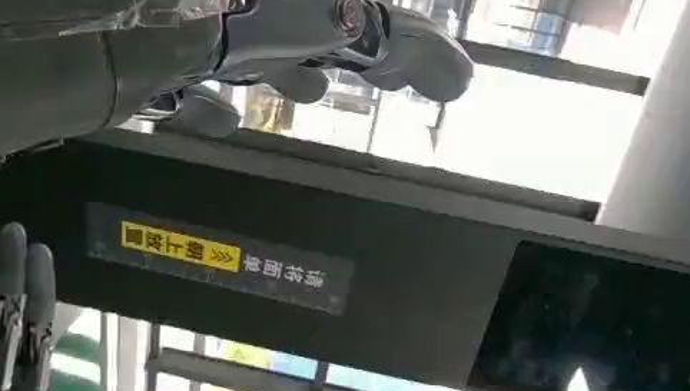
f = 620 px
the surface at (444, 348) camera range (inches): 18.6
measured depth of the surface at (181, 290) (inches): 18.9
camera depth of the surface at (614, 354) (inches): 17.9
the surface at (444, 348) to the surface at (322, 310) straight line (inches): 3.9
